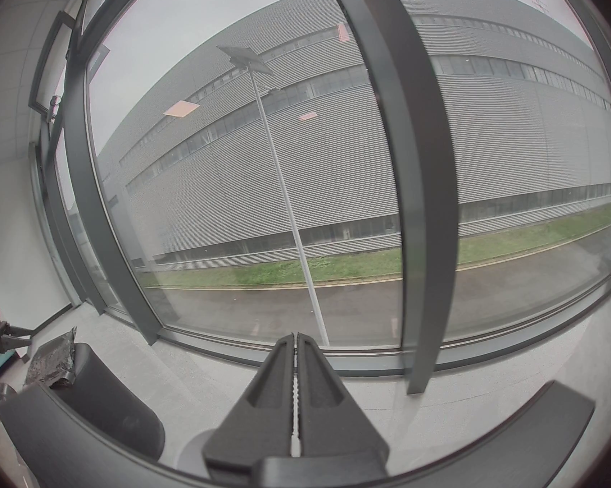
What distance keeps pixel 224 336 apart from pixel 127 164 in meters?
0.968

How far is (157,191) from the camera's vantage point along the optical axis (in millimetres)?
600

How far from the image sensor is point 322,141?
42.3 cm

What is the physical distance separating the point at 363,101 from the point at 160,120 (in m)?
0.685

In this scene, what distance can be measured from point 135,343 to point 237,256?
3.974ft

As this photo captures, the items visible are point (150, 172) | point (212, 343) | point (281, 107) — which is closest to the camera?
point (281, 107)

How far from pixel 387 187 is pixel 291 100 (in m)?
0.329

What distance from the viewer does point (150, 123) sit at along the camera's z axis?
0.490 meters

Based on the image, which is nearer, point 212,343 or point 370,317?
point 370,317

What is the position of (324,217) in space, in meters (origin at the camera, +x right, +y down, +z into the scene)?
(0.051, -0.070, 0.502)

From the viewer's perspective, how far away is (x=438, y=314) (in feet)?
1.122

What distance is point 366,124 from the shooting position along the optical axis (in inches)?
15.12

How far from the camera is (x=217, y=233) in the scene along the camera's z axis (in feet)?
1.985

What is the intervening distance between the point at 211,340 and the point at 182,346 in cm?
24.4

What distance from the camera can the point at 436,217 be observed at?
274 mm

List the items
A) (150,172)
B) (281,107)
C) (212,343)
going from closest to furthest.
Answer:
(281,107) < (150,172) < (212,343)

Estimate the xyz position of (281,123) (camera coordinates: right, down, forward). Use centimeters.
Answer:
(-5.8, -31.1, 42.5)

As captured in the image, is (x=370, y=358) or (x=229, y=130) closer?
(x=229, y=130)

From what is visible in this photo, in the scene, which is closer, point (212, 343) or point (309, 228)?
point (309, 228)

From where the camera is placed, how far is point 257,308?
0.700 metres

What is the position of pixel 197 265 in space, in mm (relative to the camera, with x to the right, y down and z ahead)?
(-445, 93, 696)

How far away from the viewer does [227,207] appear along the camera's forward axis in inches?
21.94

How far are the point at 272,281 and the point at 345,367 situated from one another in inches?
16.46
